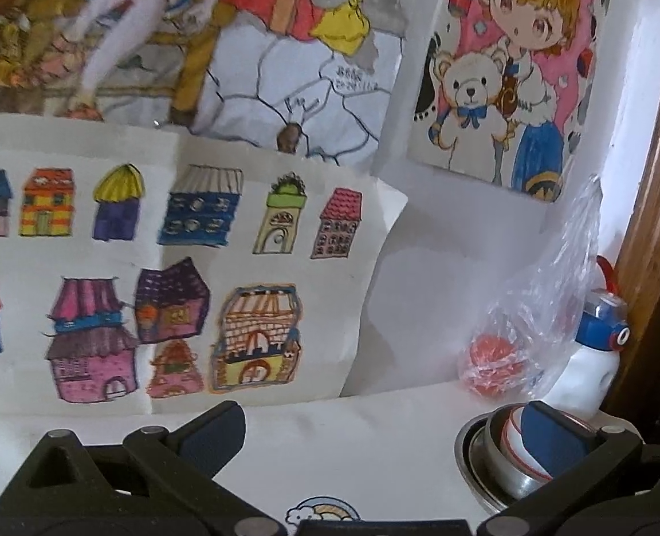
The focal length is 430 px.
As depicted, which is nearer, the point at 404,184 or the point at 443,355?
the point at 404,184

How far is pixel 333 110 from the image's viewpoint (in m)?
0.324

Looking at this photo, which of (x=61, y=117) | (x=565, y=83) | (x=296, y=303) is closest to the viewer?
(x=61, y=117)

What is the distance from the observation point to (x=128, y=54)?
0.241 meters

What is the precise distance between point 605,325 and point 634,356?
12.6 centimetres

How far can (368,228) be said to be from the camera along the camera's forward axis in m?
0.378

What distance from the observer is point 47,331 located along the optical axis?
0.914ft

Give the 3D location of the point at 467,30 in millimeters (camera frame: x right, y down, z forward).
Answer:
(121, -227, 344)

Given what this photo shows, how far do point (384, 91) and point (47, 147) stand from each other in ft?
0.866

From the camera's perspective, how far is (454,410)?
438 mm

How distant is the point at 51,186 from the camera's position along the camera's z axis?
0.249 metres

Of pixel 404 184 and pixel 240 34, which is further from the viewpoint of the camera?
pixel 404 184

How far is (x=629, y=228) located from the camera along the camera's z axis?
47.2cm

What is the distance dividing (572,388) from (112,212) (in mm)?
490

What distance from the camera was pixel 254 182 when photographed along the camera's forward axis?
319mm

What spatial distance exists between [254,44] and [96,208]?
0.160 m

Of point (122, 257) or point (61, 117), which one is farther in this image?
point (122, 257)

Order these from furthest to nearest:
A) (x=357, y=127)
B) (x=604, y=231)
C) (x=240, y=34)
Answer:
(x=604, y=231), (x=357, y=127), (x=240, y=34)

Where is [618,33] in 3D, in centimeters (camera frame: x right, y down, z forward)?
(38.3, -34.1, 42.9)

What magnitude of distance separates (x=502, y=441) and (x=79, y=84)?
0.415 m

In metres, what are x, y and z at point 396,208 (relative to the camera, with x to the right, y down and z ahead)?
(0.056, -0.052, 0.362)

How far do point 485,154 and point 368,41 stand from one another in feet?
0.574

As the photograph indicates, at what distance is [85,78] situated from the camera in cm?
23.5
